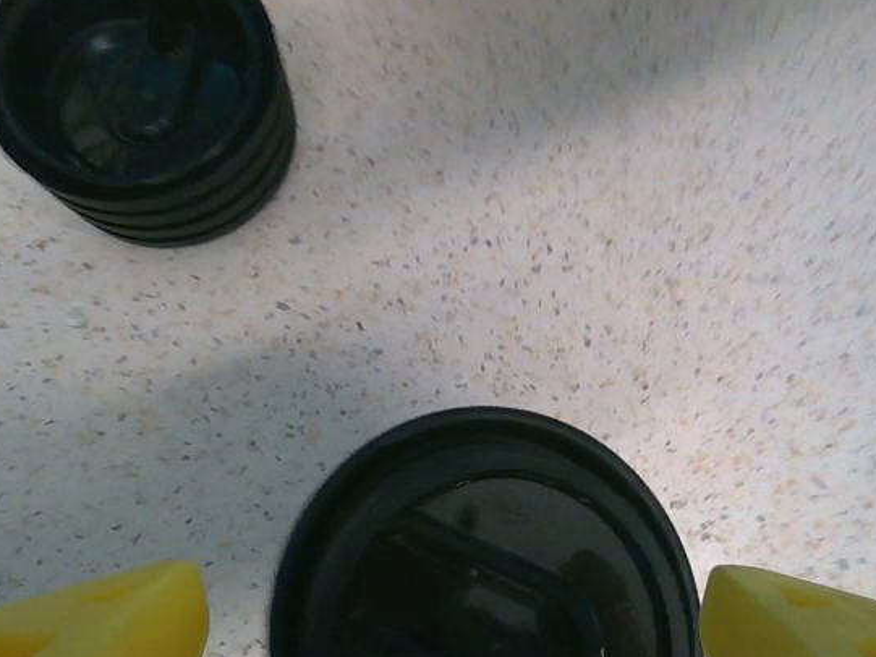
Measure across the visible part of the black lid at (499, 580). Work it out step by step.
Real size ≈ 8.2 cm
Opposite edges: (277, 580), (692, 580)
Apparent size = 692 − 277 = 415 px
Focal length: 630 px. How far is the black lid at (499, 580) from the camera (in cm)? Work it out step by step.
Depth = focal length × real size ÷ apparent size = 630 × 8.2 ÷ 415 = 12.4 cm
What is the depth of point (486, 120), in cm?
26.0
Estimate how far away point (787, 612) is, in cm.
7.3
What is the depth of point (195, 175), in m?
0.186
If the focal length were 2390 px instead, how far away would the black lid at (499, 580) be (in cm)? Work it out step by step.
Depth = focal length × real size ÷ apparent size = 2390 × 8.2 ÷ 415 = 47.2 cm
